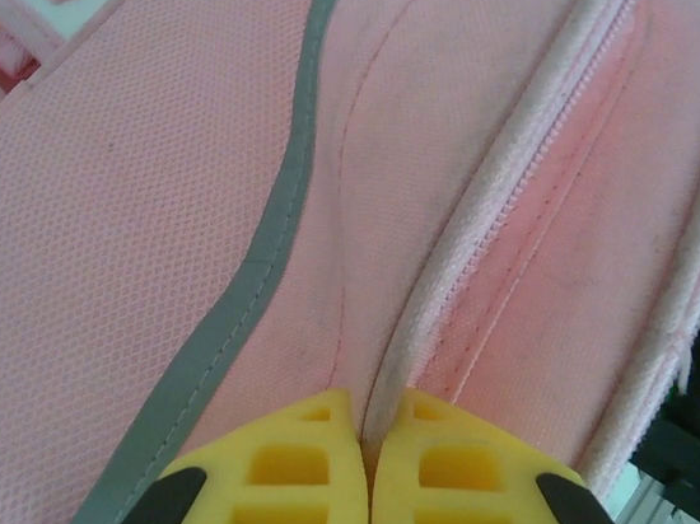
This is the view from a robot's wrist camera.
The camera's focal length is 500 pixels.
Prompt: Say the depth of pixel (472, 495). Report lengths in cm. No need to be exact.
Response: It's 6 centimetres away.

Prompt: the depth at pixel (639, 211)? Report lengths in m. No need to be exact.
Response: The camera is 0.10 metres from pixel (639, 211).

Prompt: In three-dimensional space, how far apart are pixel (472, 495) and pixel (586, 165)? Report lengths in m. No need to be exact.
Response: They're about 0.07 metres apart.

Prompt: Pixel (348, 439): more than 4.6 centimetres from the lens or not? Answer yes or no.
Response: Yes

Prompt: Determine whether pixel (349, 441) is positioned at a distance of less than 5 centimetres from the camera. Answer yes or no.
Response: No

